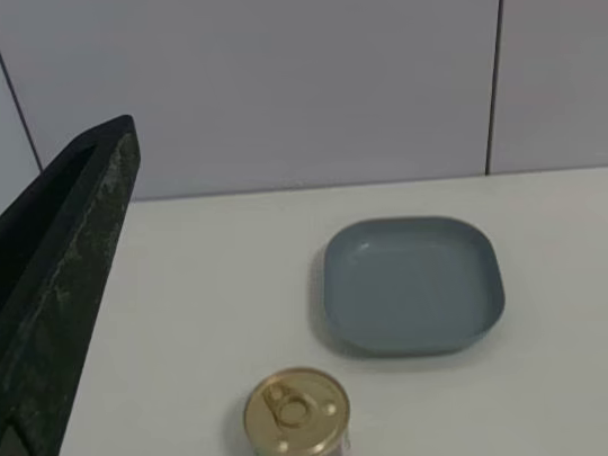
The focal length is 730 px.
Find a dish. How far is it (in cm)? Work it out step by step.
Location: (411, 284)
Endpoints: (319, 292), (501, 282)
Span in the image = √((501 - 319)² + (292 - 282)²) = 182 px
Physical span ≈ 13.7 cm
Distance = focal length · physical span / span in the image = 730 · 13.7 / 182 = 55.0 cm
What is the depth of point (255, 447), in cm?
42.9
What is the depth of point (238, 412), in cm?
48.7
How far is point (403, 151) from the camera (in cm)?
65.1
